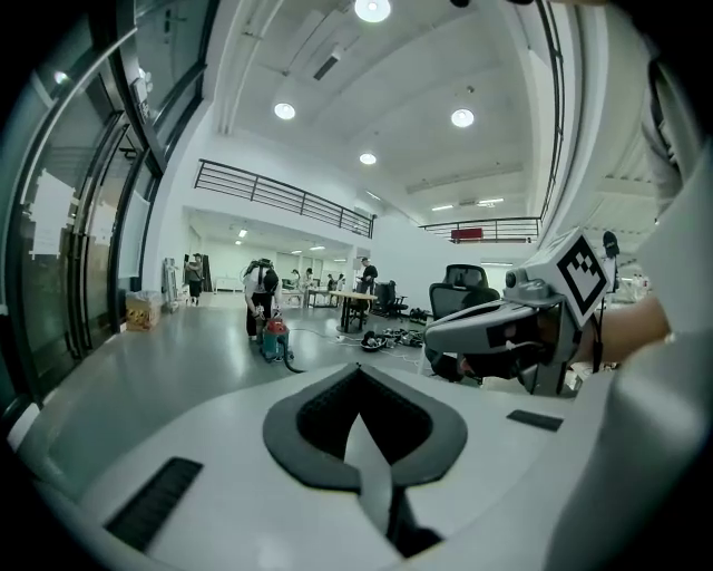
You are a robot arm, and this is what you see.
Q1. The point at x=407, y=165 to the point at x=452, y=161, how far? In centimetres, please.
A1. 184.0 cm.

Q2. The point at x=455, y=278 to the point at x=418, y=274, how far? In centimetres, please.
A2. 419.7 cm.

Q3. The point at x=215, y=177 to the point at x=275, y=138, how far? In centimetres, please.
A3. 222.0 cm.

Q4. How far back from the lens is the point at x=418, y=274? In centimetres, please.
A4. 514.3 cm.

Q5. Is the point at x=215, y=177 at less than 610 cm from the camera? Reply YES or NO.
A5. YES.

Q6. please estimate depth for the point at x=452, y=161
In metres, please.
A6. 5.188 m.

